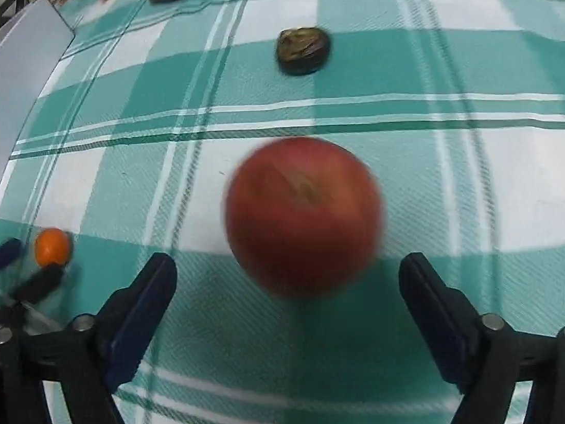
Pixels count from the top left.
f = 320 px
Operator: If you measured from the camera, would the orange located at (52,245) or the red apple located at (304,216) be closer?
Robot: The red apple.
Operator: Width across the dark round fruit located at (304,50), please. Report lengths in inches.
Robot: Approximately 1.5 in.
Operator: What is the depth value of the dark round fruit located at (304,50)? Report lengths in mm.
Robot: Approximately 202 mm.
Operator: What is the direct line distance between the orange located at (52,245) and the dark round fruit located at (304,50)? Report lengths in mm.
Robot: Approximately 224 mm.
